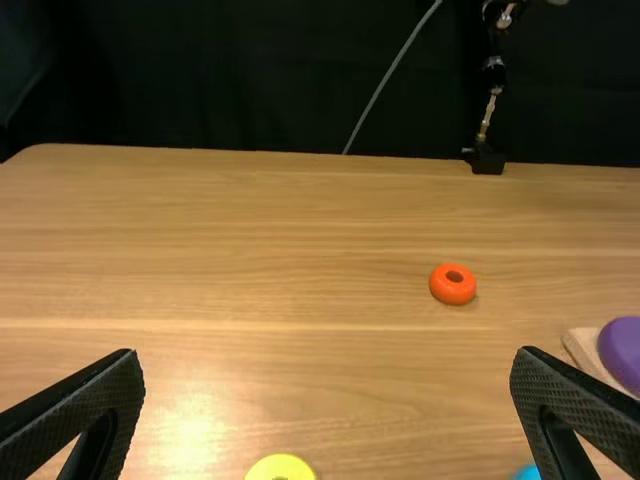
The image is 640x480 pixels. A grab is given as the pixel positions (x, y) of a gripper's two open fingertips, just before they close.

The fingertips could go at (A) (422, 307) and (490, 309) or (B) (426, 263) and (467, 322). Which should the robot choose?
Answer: B

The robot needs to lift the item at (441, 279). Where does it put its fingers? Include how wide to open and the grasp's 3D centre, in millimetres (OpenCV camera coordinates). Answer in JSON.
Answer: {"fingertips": [[418, 278], [485, 301]], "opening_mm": 64, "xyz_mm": [121, 49, 371]}

